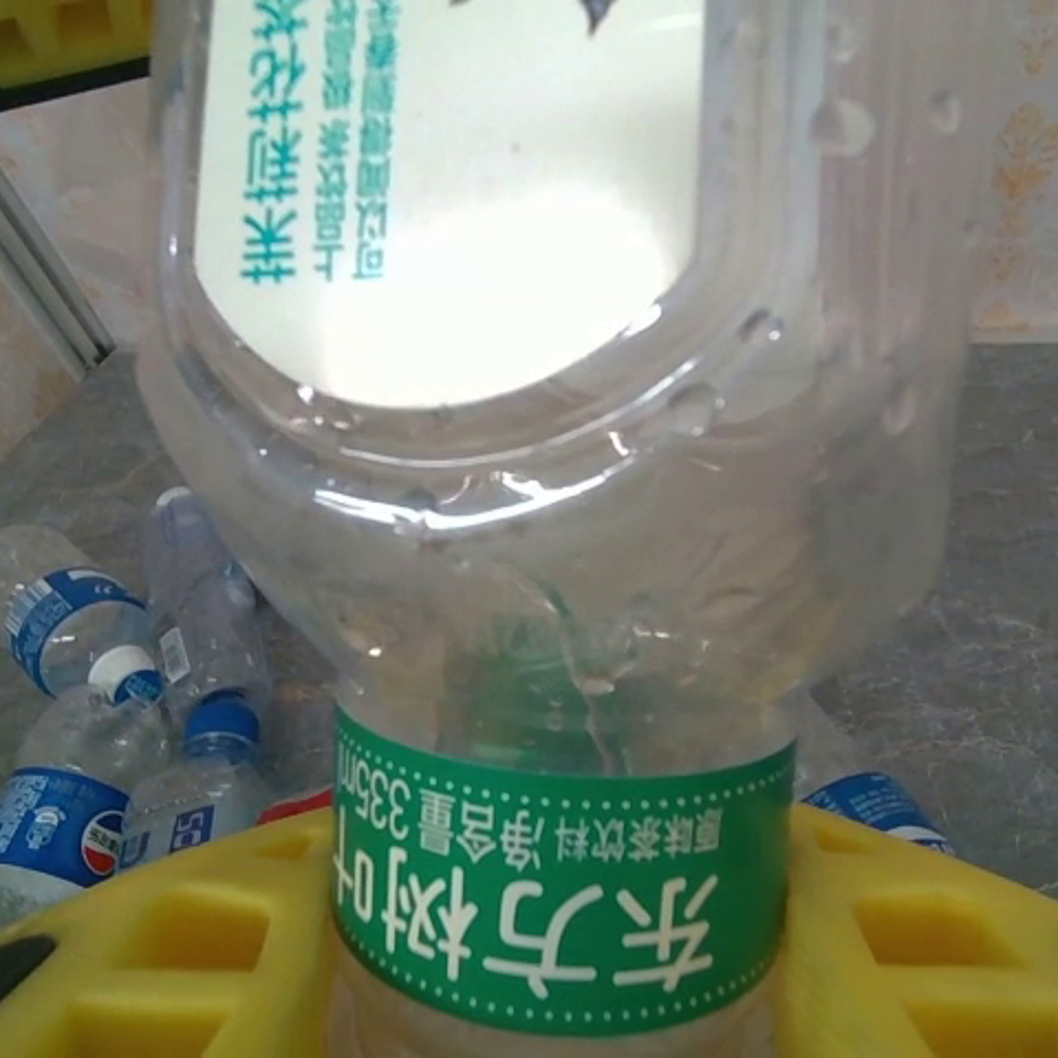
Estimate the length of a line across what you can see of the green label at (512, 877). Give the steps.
Real size ≈ 3.6 cm
Opposite edges: (336, 865), (784, 897)
Size in pixels = √((784 − 336)² + (897 − 865)²) = 449 px
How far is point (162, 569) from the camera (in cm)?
46.8
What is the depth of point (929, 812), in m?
0.34
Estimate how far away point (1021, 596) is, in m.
0.40
